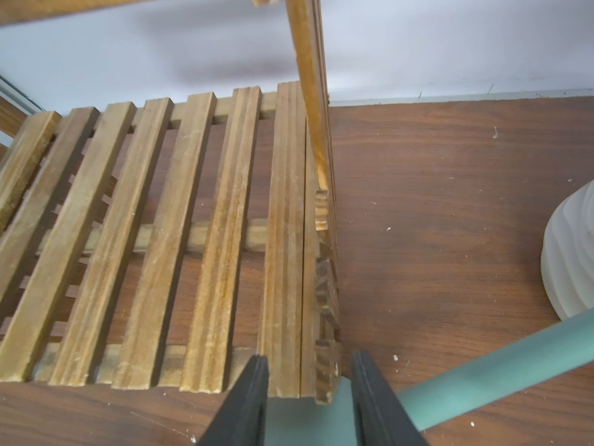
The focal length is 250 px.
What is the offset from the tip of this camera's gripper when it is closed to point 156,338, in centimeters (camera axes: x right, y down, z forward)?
(-7.5, 0.5, 3.6)

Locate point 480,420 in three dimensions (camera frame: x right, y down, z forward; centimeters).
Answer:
(16.5, 16.6, 22.2)

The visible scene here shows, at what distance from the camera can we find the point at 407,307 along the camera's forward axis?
10.50 inches

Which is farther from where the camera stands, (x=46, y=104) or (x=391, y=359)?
(x=46, y=104)

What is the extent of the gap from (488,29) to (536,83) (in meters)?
0.12

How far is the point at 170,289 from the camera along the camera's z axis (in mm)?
142

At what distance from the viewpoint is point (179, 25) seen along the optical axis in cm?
32.8

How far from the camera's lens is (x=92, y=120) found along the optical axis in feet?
0.68

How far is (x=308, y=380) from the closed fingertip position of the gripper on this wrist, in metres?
0.03

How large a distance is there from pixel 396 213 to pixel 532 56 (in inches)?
10.08

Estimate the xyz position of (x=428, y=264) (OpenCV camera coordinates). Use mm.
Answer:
(149, 44, 280)

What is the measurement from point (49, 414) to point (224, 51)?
474 millimetres

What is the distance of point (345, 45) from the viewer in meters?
0.33

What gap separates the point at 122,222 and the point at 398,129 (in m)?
0.35

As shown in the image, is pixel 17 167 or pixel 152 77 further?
pixel 152 77

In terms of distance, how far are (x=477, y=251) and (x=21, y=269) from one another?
394 millimetres

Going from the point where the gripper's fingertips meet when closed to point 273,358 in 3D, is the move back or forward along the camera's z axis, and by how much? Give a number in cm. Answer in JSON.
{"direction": "forward", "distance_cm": 2.5}

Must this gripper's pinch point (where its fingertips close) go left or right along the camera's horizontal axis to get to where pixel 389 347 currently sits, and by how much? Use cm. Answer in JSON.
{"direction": "right", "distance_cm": 9.5}

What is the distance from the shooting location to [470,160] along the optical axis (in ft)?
1.05

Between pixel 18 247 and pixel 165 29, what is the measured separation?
309 mm

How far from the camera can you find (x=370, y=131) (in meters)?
0.36

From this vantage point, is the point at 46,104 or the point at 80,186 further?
the point at 46,104

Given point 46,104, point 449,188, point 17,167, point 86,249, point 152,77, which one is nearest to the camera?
point 86,249

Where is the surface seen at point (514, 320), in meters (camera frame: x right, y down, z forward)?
(0.217, 0.090, 0.246)

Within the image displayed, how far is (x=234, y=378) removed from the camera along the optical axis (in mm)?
128

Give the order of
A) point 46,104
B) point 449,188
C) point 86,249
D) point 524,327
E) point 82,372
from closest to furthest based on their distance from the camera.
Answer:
point 82,372 < point 86,249 < point 524,327 < point 449,188 < point 46,104

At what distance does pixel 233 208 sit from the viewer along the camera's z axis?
154 millimetres
